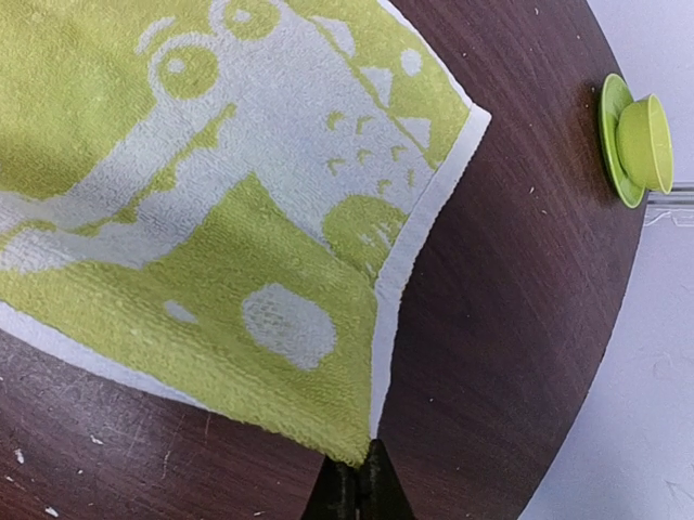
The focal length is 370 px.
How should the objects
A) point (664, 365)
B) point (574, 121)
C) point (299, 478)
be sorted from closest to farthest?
point (299, 478)
point (574, 121)
point (664, 365)

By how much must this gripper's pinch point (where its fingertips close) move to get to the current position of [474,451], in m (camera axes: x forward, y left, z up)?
(0.141, -0.087, -0.087)

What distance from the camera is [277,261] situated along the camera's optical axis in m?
0.15

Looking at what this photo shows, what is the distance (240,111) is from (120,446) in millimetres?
151

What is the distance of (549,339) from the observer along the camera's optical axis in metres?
0.27

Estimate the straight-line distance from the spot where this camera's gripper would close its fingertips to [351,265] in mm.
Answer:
90

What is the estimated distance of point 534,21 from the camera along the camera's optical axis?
244mm

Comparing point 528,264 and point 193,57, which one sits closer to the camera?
point 193,57

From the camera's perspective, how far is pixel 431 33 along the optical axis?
0.19 meters

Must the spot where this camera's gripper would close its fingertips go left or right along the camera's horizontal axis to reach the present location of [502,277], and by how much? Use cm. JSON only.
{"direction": "right", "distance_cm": 9.7}

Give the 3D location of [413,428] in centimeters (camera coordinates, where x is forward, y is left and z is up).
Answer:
(20.0, -3.6, -10.1)

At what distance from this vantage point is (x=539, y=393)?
27.2 centimetres

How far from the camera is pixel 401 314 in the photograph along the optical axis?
7.39 inches

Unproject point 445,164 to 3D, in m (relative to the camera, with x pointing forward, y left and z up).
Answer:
(0.192, -0.050, 0.051)

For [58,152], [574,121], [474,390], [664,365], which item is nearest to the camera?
[58,152]

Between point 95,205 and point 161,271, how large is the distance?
1.42 inches

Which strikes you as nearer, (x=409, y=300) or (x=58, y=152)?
(x=58, y=152)

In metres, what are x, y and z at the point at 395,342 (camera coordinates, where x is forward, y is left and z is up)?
(0.186, -0.022, -0.044)

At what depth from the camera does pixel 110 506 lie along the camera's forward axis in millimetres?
116

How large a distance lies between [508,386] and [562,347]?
0.273ft

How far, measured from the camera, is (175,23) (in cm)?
11.9

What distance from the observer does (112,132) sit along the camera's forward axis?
0.369 feet

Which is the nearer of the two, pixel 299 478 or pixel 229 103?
pixel 229 103

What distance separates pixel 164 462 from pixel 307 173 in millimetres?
143

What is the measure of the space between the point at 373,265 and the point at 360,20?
125 millimetres

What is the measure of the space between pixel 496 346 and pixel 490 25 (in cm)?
22.7

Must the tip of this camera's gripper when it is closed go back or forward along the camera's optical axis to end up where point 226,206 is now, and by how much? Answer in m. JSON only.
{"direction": "forward", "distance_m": 0.045}
